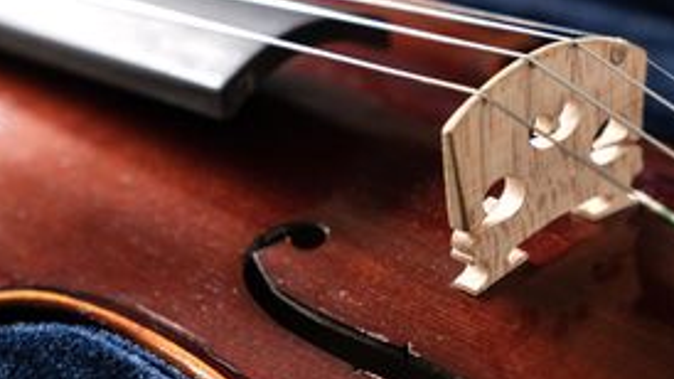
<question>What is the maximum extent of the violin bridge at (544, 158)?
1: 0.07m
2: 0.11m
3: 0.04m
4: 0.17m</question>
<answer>3</answer>
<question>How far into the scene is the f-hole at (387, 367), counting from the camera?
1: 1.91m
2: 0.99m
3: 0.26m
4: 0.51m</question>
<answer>3</answer>
